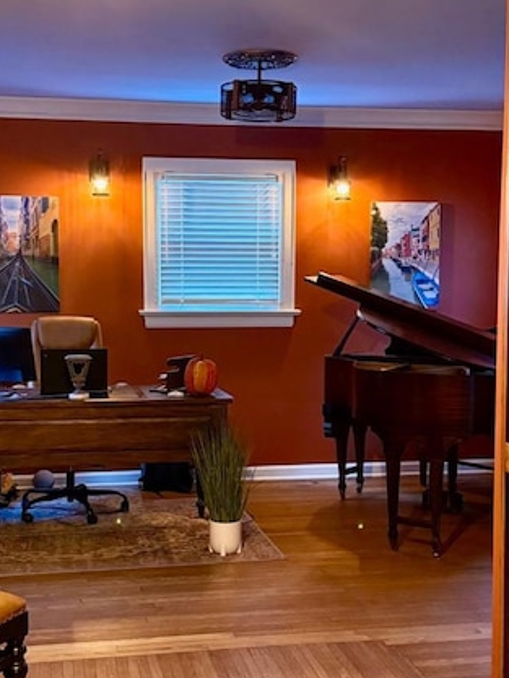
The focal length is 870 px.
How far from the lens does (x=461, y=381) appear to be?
438 cm

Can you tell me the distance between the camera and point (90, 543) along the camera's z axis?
15.5 ft

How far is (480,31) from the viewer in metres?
4.37

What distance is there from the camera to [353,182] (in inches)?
254

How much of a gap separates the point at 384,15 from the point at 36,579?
316cm

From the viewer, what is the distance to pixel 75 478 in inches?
245

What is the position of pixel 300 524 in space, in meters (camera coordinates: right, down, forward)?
(0.27, 1.11, 5.20)

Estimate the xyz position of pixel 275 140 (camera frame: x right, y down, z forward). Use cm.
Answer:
(15, -144, 636)

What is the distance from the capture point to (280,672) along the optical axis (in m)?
3.20

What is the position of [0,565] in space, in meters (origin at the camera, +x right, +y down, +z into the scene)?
(-1.29, 1.15, 4.36)

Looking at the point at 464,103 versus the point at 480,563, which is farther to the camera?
the point at 464,103

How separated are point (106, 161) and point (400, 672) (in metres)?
4.12

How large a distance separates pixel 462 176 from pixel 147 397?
3.22 m

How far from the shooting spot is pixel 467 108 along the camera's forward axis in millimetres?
6351

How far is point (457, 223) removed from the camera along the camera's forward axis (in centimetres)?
661

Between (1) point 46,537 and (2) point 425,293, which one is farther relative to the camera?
(2) point 425,293

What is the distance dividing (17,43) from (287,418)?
325 cm

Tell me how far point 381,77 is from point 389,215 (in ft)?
4.39

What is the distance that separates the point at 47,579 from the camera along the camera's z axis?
13.7ft

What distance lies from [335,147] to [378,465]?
7.84 feet

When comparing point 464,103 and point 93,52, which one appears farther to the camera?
point 464,103
